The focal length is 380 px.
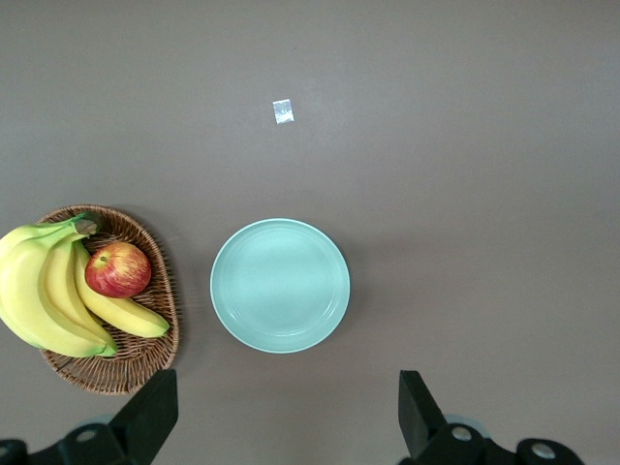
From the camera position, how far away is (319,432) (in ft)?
1.96

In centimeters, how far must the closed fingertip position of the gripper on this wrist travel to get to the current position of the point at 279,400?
46.7

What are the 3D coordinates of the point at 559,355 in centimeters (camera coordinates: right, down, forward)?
(38.1, 18.3, 57.5)

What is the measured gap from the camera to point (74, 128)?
51.7 cm

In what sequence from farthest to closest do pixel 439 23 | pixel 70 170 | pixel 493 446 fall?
pixel 70 170, pixel 439 23, pixel 493 446

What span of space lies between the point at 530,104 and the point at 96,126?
0.60 meters

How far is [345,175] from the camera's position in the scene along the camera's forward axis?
52.9cm

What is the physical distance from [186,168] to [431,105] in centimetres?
35.0

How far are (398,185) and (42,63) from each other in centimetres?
51.5

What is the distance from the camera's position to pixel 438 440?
10.3 centimetres

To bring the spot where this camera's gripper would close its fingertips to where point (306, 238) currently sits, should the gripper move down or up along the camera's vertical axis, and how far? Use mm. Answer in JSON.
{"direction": "up", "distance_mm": 59}

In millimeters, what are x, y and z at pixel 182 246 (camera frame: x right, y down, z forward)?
(-189, 14, 544)

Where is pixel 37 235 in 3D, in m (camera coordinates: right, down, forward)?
(-0.329, -0.001, 0.444)

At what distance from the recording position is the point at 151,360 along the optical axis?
1.823 ft

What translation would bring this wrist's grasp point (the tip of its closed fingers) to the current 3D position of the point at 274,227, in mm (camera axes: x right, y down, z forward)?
(-44, -76, 365)

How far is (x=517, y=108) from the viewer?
514mm

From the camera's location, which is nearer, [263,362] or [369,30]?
[369,30]

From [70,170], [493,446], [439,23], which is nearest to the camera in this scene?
[493,446]

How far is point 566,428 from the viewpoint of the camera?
59.4 centimetres

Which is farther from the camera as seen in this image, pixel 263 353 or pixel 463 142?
pixel 263 353

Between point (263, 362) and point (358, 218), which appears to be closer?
point (358, 218)

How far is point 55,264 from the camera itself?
0.47m

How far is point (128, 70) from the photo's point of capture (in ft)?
1.66

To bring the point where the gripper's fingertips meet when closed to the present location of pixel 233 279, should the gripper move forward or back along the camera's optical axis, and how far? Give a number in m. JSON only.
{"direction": "forward", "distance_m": 0.382}

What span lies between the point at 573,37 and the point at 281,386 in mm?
643

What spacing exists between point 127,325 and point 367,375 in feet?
1.17

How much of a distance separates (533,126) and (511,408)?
0.43 metres
